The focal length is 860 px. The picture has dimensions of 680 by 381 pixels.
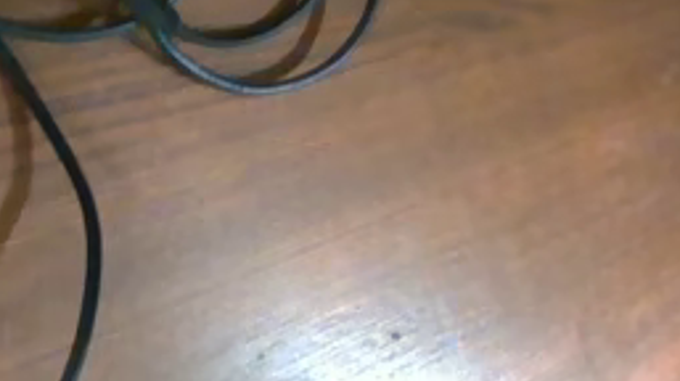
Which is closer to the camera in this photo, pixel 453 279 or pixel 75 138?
pixel 75 138

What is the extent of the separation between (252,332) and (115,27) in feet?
0.459

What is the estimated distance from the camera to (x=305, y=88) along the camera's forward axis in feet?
1.302

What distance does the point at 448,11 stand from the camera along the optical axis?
0.458 metres

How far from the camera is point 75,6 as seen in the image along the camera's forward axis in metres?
0.331

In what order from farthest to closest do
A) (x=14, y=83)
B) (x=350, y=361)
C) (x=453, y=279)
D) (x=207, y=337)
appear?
1. (x=453, y=279)
2. (x=350, y=361)
3. (x=207, y=337)
4. (x=14, y=83)

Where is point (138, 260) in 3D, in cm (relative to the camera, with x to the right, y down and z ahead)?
(-8.1, 2.8, 33.8)

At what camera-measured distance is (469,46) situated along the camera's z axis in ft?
1.529

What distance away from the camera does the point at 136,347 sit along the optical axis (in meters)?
0.334

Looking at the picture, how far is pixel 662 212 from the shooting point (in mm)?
560

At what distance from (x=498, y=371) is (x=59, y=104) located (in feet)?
0.871

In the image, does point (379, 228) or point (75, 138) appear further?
point (379, 228)

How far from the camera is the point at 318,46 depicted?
0.404 m

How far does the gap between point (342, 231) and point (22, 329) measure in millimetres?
155

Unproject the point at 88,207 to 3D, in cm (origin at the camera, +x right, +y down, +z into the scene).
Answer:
(-9.8, 0.7, 32.5)

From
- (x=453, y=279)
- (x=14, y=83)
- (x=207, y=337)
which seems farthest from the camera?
(x=453, y=279)

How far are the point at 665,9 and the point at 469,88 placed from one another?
195 mm

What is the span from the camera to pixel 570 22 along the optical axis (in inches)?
20.46

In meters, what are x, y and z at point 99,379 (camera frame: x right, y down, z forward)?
(-0.093, 0.073, 0.324)

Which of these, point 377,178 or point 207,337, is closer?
point 207,337

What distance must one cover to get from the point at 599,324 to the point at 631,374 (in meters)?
0.042

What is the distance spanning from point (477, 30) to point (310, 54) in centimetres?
11.3

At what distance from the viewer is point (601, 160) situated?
526 mm
